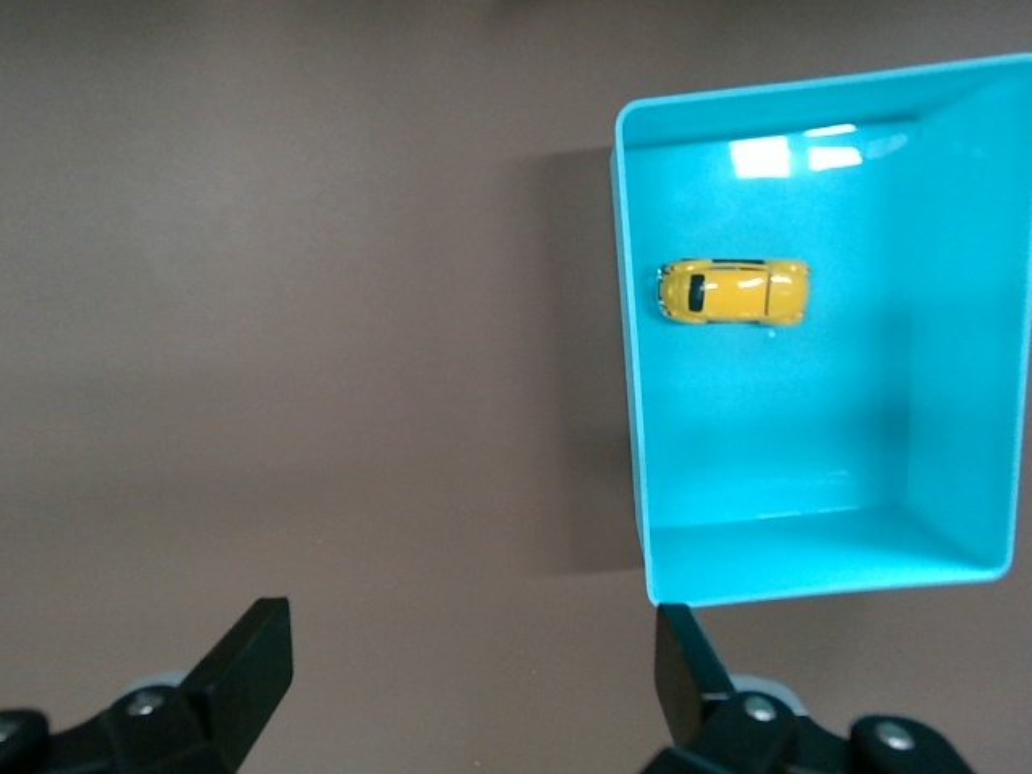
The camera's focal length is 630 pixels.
Straight-line distance, the yellow beetle car at pixel x=700, y=289 to the turquoise bin at pixel x=836, y=452: 18.5 centimetres.
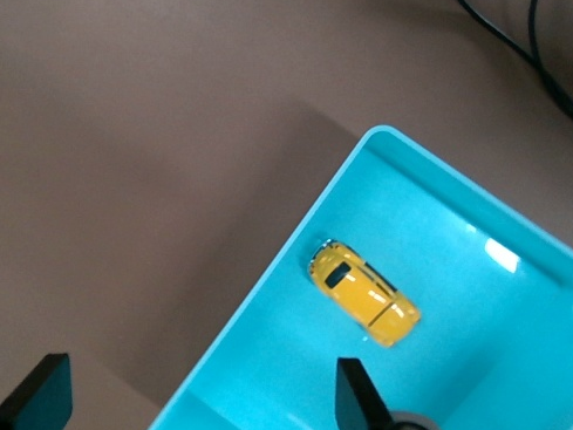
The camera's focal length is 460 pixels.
Straight-line distance, the yellow beetle car at pixel x=345, y=277 to the turquoise bin at pixel x=504, y=359: 15.2 centimetres.
